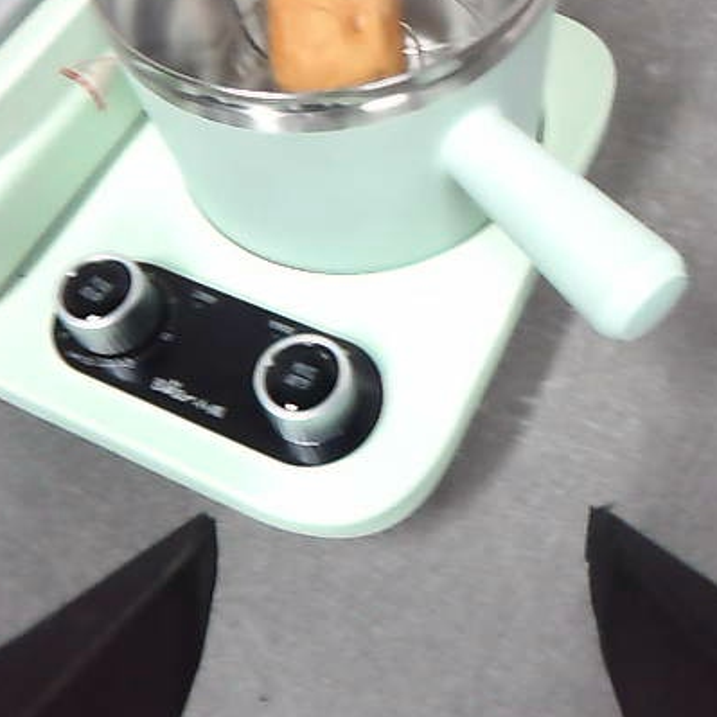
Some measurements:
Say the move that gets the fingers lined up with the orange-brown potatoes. Approximately 22 mm left and 79 mm up.
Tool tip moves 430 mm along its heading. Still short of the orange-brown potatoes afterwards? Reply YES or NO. NO
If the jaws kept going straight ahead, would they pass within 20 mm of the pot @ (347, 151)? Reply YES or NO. NO
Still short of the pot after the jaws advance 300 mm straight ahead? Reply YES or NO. NO
